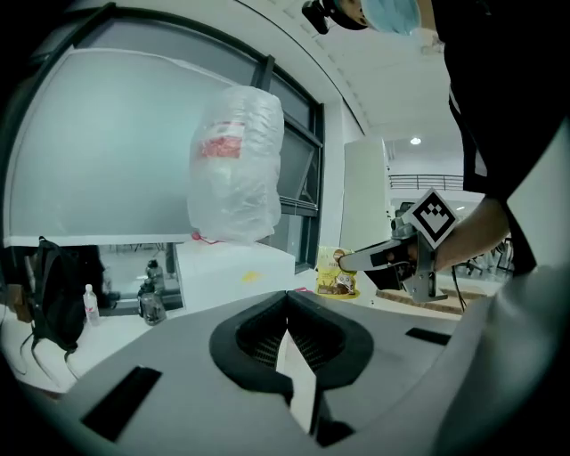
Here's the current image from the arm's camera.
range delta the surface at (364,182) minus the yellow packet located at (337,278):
100.6 centimetres
